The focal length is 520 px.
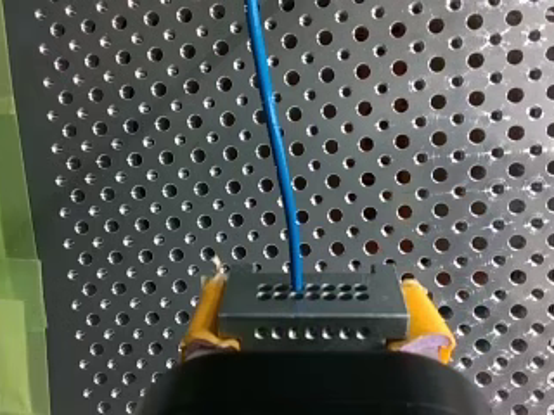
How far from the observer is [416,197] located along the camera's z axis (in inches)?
11.54

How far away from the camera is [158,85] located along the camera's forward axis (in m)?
0.319

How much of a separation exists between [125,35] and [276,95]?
9.6 cm

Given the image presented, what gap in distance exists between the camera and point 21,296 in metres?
0.351

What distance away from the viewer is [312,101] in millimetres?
299

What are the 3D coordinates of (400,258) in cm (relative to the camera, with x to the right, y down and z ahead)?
(7.2, 3.0, 29.9)

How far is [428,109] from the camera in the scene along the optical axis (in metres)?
0.286

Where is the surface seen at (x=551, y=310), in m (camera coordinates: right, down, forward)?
(0.157, 0.059, 0.290)

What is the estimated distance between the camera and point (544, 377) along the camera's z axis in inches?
11.45

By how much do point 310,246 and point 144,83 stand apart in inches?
5.44

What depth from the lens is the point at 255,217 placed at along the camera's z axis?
0.313 metres

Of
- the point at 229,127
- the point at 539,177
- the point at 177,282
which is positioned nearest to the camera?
the point at 539,177

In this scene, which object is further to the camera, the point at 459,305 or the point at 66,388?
the point at 66,388

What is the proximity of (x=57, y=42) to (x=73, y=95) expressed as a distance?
0.033 metres

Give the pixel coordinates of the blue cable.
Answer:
[277, 147]

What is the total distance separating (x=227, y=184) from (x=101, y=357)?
143mm

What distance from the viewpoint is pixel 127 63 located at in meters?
0.321

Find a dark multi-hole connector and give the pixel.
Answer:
(314, 312)

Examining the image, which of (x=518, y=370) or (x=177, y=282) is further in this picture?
(x=177, y=282)
